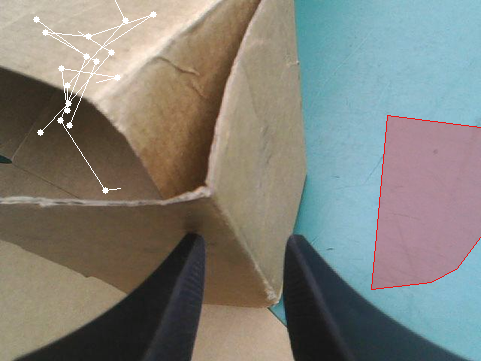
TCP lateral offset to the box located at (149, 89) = left: 27 millimetres
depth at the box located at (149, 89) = 106 millimetres
